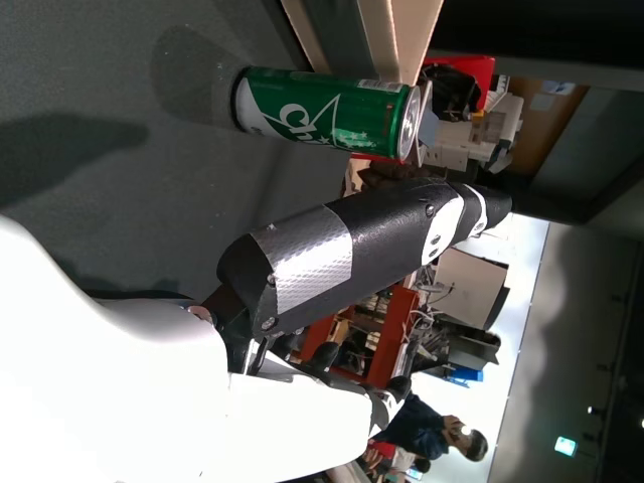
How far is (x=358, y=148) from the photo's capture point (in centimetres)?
27.8

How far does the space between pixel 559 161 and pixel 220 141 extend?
5.797 metres

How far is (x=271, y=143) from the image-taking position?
368 mm

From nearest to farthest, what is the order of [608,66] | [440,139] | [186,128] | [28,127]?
[28,127], [186,128], [608,66], [440,139]

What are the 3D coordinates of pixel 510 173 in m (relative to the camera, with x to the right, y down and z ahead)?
(2.732, -1.039, 5.806)

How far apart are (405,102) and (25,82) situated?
0.198 meters

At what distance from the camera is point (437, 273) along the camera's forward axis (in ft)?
7.039

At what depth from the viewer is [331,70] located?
0.384 meters

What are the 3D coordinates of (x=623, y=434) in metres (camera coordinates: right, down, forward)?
(3.470, 2.215, 4.566)

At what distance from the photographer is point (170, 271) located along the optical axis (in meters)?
0.282

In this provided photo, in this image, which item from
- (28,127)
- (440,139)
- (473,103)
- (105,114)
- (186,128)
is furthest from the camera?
(440,139)

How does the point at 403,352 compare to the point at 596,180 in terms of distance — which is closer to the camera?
the point at 403,352

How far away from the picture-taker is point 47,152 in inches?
7.02

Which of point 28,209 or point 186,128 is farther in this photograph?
point 186,128

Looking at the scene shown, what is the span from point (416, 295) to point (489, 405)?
4245mm

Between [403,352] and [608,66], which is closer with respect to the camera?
[403,352]

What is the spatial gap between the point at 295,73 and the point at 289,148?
0.128m

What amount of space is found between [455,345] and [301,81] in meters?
2.034

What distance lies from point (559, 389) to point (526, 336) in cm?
72.5

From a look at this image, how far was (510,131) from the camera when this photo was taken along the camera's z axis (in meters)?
4.429

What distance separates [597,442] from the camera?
4655 mm

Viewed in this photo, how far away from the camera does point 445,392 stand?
5.202 meters

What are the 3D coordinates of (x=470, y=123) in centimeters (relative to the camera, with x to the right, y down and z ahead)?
(168.5, -140.2, 457.5)
